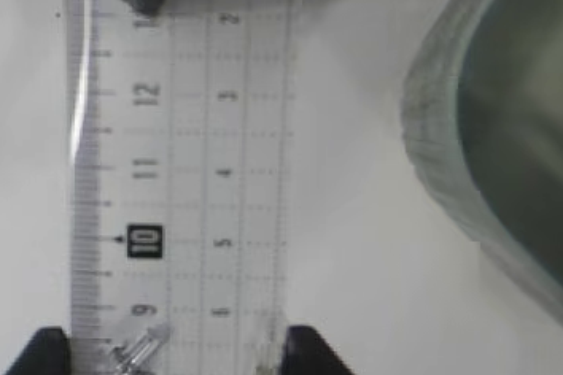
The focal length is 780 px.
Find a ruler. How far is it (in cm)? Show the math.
Position in the image: (180, 96)
Opposite edges: (72, 216), (283, 216)
Size in the image = 283 - 72 = 211 px
Physical size ≈ 3.1 cm
Distance from the camera = focal length · physical size / size in the image = 780 · 3.1 / 211 = 11.5 cm
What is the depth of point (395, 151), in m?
0.238
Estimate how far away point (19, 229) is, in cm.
24.6
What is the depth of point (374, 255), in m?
0.240
